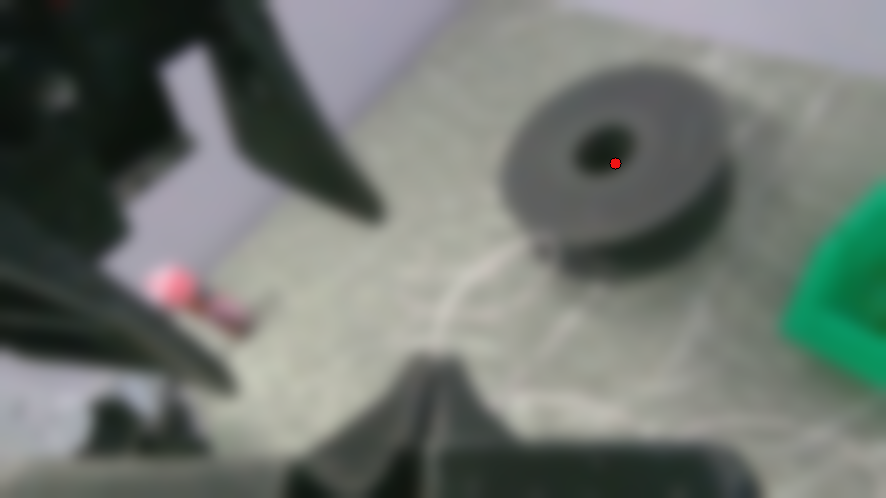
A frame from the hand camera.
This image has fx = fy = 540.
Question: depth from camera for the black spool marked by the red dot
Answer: 19.7 inches.

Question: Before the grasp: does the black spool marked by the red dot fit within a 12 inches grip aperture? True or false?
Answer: True.

